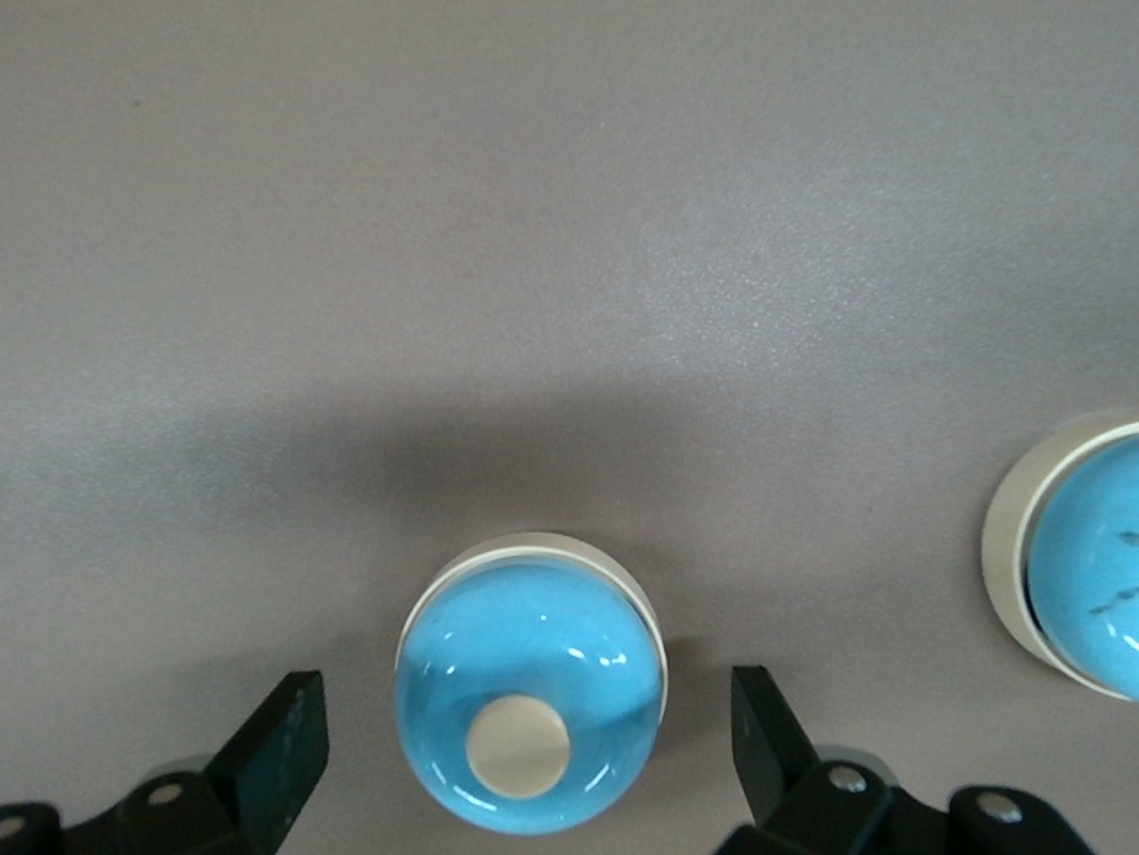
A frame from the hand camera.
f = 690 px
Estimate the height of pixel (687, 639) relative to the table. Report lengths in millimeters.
0mm.
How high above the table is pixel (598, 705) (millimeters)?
35mm.
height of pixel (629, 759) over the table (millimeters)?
33mm.
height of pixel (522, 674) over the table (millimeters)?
36mm.
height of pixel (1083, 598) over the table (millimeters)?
25mm.
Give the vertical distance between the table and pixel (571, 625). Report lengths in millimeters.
31mm.
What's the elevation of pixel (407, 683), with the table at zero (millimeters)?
31mm.
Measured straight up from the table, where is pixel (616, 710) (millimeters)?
34mm.
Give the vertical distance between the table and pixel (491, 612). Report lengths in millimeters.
30mm.
